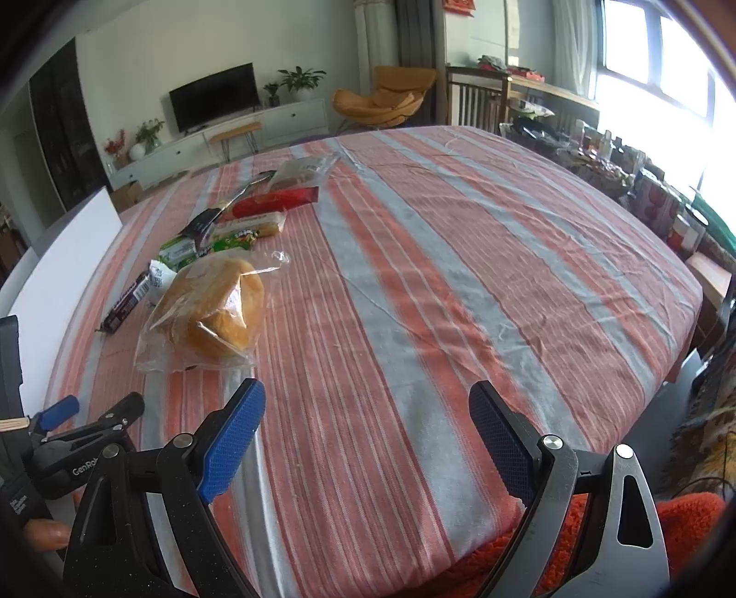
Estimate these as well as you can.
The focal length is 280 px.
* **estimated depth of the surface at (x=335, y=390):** 170 mm
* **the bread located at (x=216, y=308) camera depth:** 162 mm
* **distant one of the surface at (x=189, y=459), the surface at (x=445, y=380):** The surface at (x=445, y=380)
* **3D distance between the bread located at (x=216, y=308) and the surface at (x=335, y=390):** 90 mm
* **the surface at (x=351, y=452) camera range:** 142 mm
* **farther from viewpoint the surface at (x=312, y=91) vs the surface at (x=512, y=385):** The surface at (x=312, y=91)
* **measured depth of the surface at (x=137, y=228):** 384 mm
